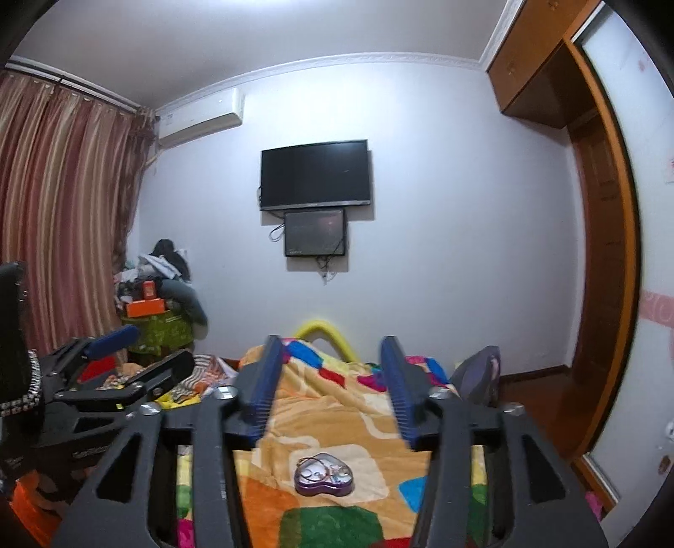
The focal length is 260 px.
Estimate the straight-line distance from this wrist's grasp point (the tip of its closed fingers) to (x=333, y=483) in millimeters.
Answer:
367

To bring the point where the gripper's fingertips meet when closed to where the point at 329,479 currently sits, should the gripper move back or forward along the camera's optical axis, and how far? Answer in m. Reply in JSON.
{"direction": "forward", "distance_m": 0.226}

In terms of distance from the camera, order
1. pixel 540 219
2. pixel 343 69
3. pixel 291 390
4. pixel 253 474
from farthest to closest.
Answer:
1. pixel 343 69
2. pixel 540 219
3. pixel 291 390
4. pixel 253 474

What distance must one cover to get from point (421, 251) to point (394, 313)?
43.7 centimetres

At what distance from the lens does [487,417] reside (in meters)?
0.062

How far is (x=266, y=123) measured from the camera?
66.01 inches

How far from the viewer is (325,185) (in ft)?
5.159

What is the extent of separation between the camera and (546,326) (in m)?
1.445

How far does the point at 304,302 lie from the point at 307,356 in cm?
81.7

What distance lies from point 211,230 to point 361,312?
125.6cm

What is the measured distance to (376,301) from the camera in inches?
65.25

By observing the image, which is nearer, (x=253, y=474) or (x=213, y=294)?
(x=253, y=474)

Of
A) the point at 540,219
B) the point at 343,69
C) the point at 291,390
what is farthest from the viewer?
the point at 343,69

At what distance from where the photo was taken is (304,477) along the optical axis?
359 millimetres

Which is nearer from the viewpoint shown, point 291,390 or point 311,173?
point 291,390

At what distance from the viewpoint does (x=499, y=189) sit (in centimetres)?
143.2

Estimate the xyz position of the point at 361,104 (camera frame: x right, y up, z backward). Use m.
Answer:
(0.236, 1.242, -1.545)

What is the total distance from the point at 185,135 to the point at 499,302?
2.808 metres

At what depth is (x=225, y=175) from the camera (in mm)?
1767

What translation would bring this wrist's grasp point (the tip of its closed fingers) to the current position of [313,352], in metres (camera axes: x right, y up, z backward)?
(-0.062, -0.254, -0.878)

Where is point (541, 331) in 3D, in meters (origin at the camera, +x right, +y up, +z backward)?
(1.614, -0.399, -1.459)

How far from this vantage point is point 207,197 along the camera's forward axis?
1809 mm

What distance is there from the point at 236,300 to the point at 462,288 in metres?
1.585

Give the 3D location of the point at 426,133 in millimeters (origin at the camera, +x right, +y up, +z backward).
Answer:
(666, 990, -1491)

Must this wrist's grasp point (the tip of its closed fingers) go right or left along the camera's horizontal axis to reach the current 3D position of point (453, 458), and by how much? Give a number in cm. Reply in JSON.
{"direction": "right", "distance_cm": 3.0}

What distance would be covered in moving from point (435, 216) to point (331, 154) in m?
0.778

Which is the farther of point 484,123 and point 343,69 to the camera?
point 343,69
